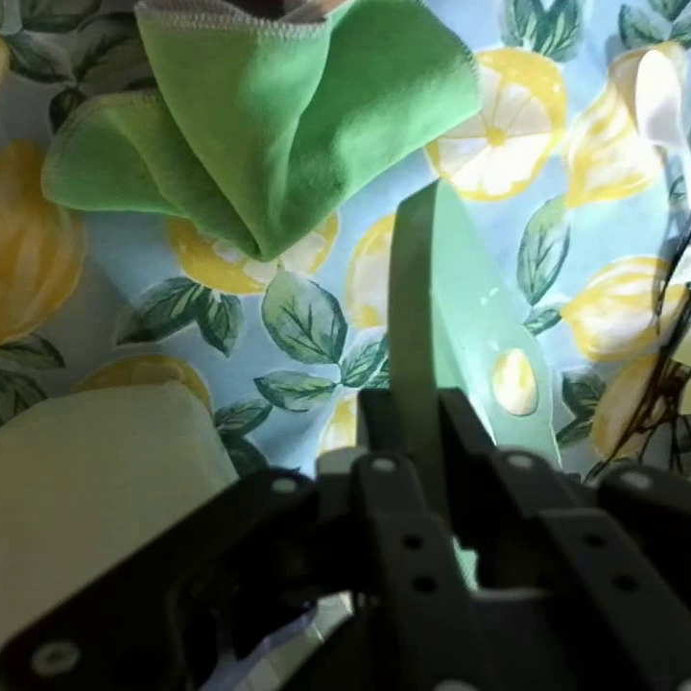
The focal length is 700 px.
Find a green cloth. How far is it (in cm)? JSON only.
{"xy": [287, 108], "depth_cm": 23.3}
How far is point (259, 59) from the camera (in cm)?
21.6
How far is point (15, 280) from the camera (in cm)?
28.4
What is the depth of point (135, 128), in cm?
24.6
